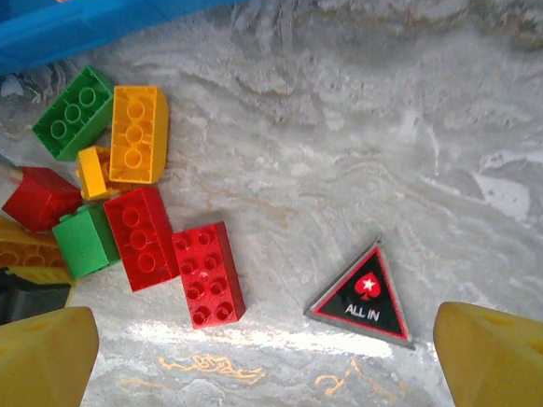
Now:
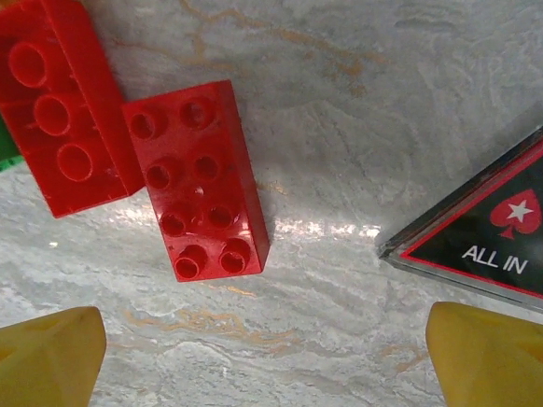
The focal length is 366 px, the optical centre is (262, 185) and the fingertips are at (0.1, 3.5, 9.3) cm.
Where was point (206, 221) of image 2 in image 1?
[209, 292]
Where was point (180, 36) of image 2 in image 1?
[200, 201]
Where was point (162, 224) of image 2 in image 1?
[187, 294]
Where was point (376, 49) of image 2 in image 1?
[291, 206]
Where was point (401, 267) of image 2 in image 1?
[317, 320]
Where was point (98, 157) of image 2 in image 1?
[158, 260]
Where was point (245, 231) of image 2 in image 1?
[229, 297]
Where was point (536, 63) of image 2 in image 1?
[364, 211]
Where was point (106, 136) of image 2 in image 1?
[163, 249]
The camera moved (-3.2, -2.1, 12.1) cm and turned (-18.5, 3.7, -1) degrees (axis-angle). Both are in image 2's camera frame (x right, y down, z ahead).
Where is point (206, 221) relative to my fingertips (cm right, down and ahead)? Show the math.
Match in image 1: (209, 292)
Lens distortion: small
Corrected for the turn = (209, 292) rotated by (18.5, -3.7, 1) degrees = (186, 170)
Parallax in y = 170 - 221 = -51 px
Pixels from centre = 170 - 185 = -15 px
Depth = (focal length * move down - pixels from centre * move ahead) / parallax = (366 * (-2.1) - (-15) * 12.1) / (-51) = (-768.6 - (-181.5)) / (-51) = -587.1 / (-51) = 11.5 cm
Right of the camera = (x - centre x) * depth / focal length = (206 - 262) * 11.5 / 366 = -1.8 cm
Down from the camera = (y - centre y) * depth / focal length = (221 - 185) * 11.5 / 366 = 1.1 cm
Offset = (right, down, depth) - fingertips = (-1.8, 1.1, 11.5) - (0.1, 3.5, 9.3) = (-1.9, -2.4, 2.2) cm
Between the fingers? no
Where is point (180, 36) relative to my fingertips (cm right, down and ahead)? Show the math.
Match in image 1: (200, 201)
Lens distortion: small
Corrected for the turn = (200, 201) rotated by (18.5, -3.7, 1) degrees = (173, 78)
Parallax in y = 78 - 36 = 42 px
Pixels from centre = 78 - 185 = -107 px
Depth = (focal length * move down - pixels from centre * move ahead) / parallax = (366 * (-2.1) - (-107) * 12.1) / 42 = (-768.6 - (-1294.7)) / 42 = 526.1 / 42 = 12.5 cm
Right of the camera = (x - centre x) * depth / focal length = (180 - 262) * 12.5 / 366 = -2.8 cm
Down from the camera = (y - centre y) * depth / focal length = (36 - 185) * 12.5 / 366 = -5.1 cm
Offset = (right, down, depth) - fingertips = (-2.8, -5.1, 12.5) - (0.1, 3.5, 9.3) = (-2.9, -8.6, 3.2) cm
Between the fingers? no
